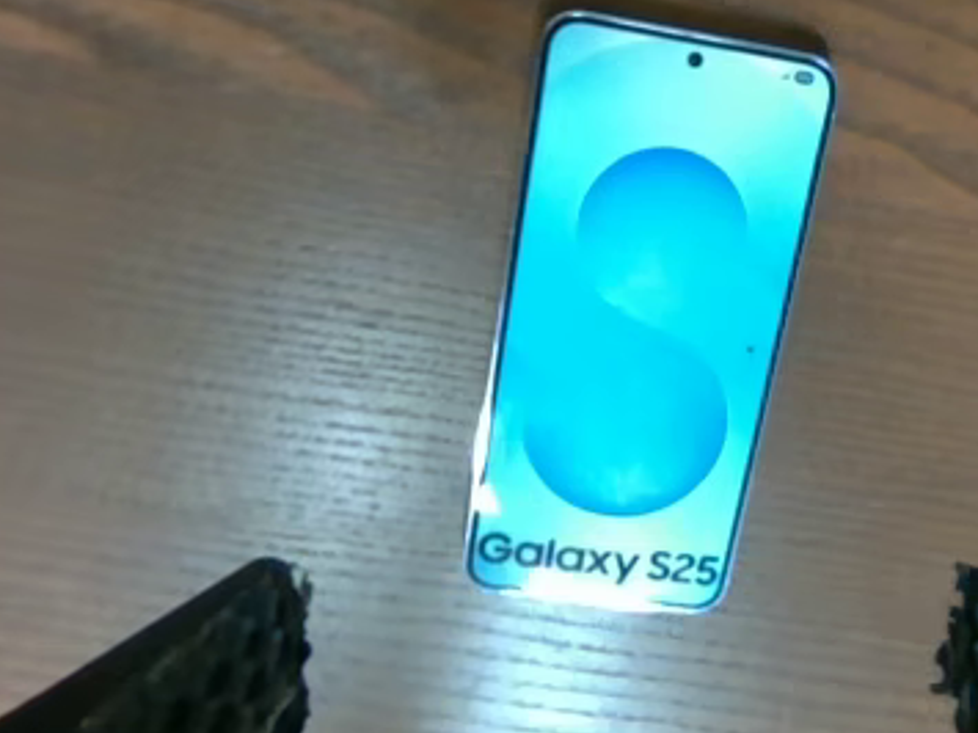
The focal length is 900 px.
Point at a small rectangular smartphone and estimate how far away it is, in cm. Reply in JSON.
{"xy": [681, 108], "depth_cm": 20.5}
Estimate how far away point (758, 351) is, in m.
0.22
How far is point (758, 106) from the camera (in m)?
0.21
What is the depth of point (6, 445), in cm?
21.4
